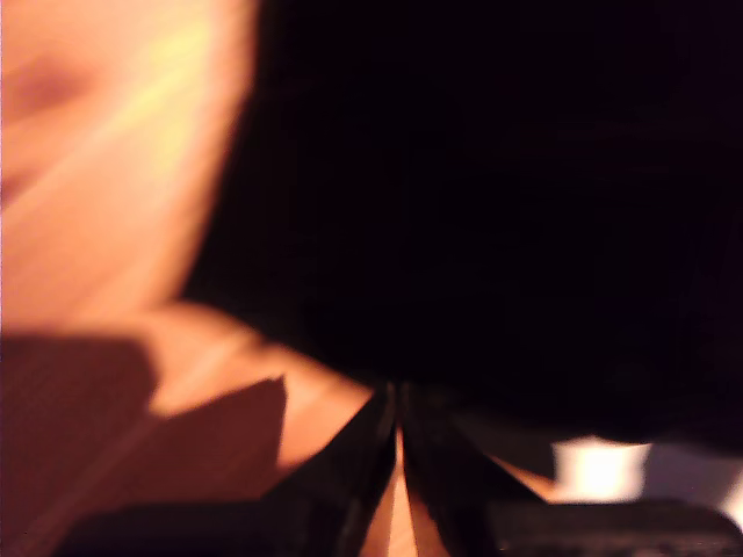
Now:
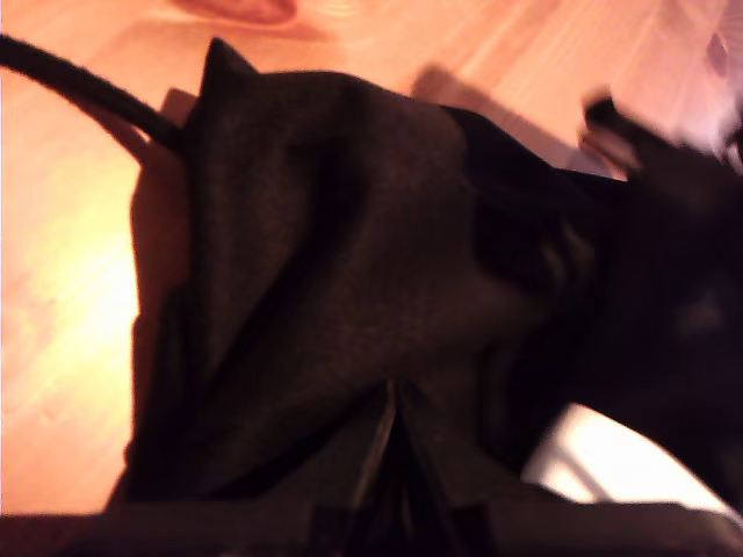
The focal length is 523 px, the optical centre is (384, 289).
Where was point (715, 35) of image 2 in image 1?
out of view
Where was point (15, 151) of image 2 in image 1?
out of view
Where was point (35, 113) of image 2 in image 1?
out of view
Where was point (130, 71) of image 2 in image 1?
out of view
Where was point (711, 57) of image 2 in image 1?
out of view
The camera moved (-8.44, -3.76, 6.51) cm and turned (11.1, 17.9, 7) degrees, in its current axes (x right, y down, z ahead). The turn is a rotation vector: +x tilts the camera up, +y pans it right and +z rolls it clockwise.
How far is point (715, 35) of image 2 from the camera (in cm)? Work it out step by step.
Same point in image 1: out of view, so can't triangulate
Estimated depth ≈ 36.2 cm
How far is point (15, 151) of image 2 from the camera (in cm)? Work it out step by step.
Same point in image 1: out of view, so can't triangulate
Estimated depth ≈ 12.2 cm
